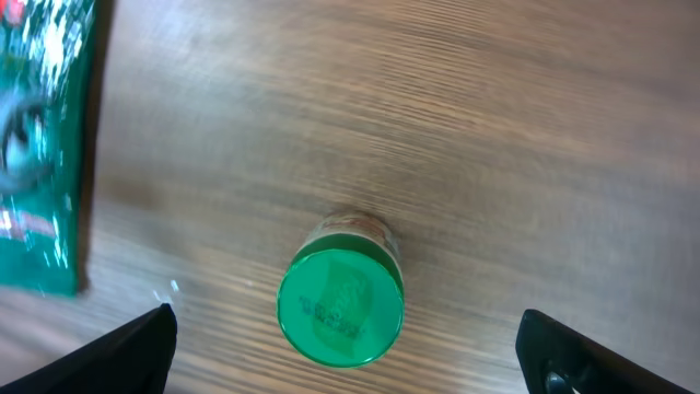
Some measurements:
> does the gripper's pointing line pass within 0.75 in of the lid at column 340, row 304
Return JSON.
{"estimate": false}
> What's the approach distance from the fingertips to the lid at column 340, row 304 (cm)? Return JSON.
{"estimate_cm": 5.9}
